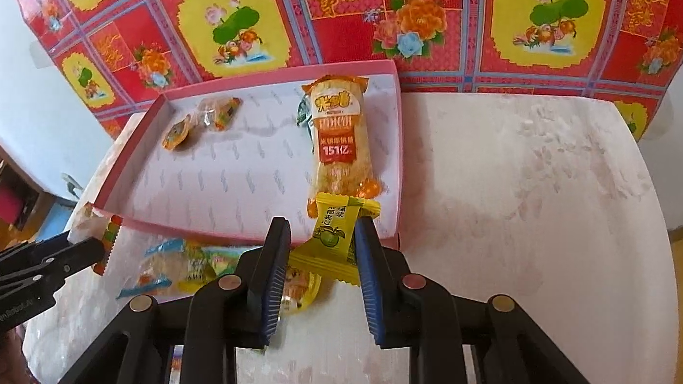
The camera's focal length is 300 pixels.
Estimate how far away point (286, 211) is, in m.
0.22
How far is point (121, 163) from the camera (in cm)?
26.7
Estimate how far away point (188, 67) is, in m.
0.31
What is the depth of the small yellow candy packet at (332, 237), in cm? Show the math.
Actual span: about 3.5 cm
Edges: (322, 276), (345, 195)
Span in pixels = sqrt((345 - 322)^2 + (276 - 195)^2) = 84 px
Depth = focal length * actual span / span in pixels = 300 * 3.5 / 84 = 12.5 cm
